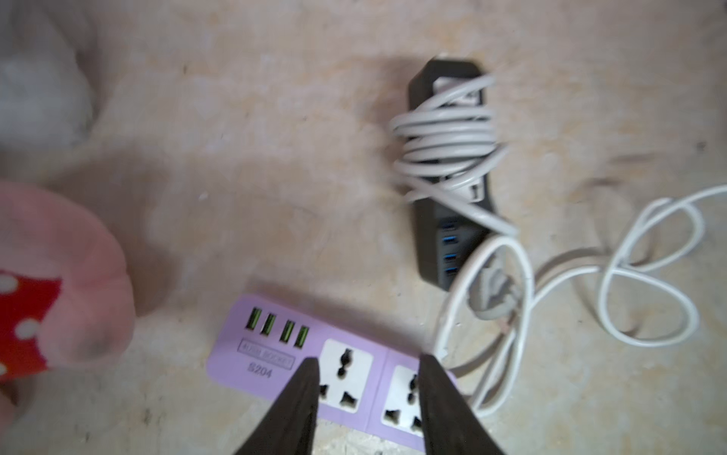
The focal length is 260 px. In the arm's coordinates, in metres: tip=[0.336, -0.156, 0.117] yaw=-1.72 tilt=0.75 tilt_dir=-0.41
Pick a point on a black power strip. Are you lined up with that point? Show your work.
Black power strip: pixel (448, 236)
Spot straight below the gripper: (340, 336)
Gap right in the picture ≈ 0.076 m
Gap up in the picture ≈ 0.064 m
Picture right, in the arm's axes = (cos(yaw), sin(yaw)) = (cos(-1.72), sin(-1.72)) = (-0.149, -0.989)
Picture up, in the arm's axes = (-sin(yaw), cos(yaw)) = (0.989, -0.149)
Move = gap right × picture right + gap up × picture up = 0.076 × (-0.149, -0.989) + 0.064 × (0.989, -0.149) = (0.052, -0.085) m
Target = tip + move = (0.336, -0.156) + (0.052, -0.085) = (0.388, -0.241) m
Distance to move = √(0.052² + (-0.085)²) = 0.100 m
Lined up (within 0.02 m)? 0.100 ≥ 0.02, so no
